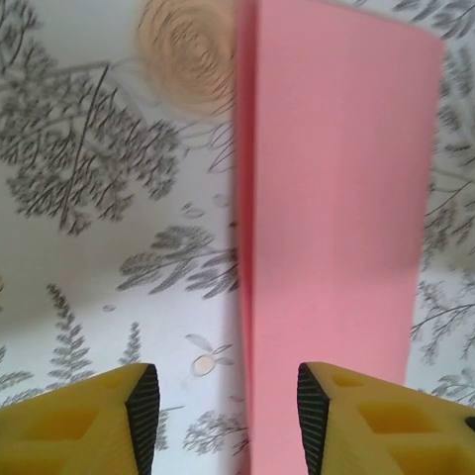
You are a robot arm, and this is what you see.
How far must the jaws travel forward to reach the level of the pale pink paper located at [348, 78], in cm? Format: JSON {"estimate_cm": 8.4}
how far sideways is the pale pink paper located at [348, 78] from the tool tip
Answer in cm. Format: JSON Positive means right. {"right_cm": 4.5}
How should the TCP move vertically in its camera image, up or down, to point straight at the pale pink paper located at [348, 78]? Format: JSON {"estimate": "up"}
